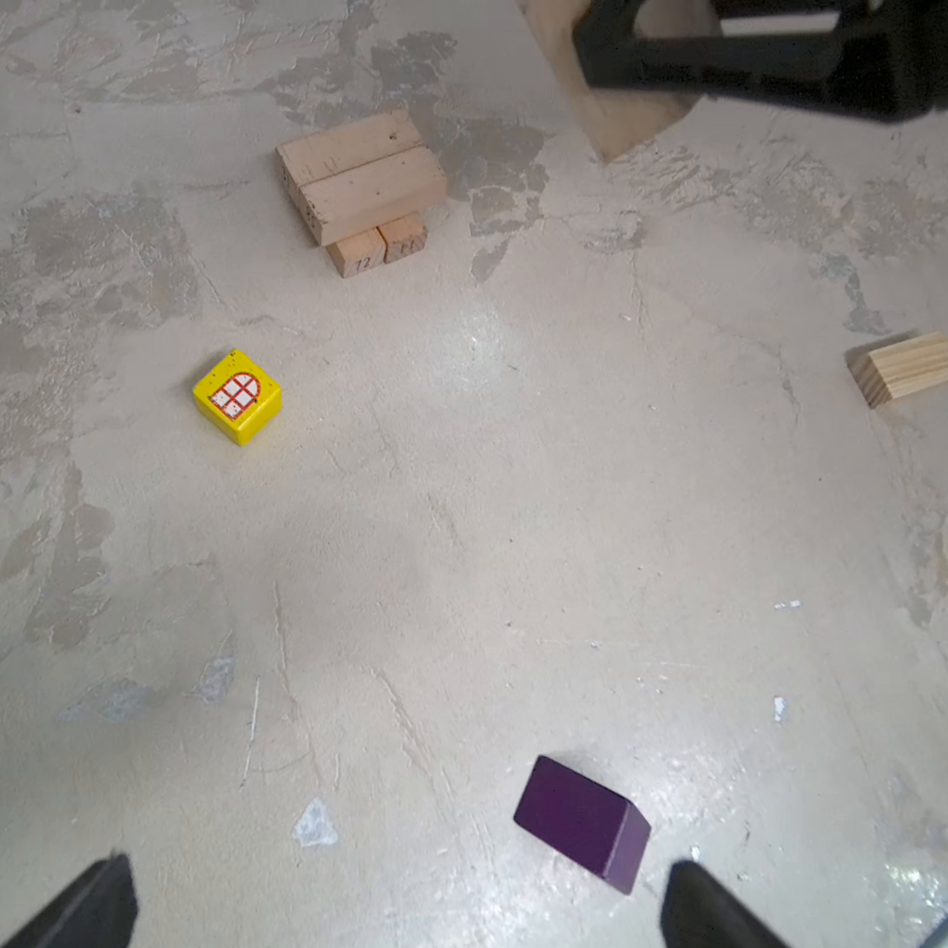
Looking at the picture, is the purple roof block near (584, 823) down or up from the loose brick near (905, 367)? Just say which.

down

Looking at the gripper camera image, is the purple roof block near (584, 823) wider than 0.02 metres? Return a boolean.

true

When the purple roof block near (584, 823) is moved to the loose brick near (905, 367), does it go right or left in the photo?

right

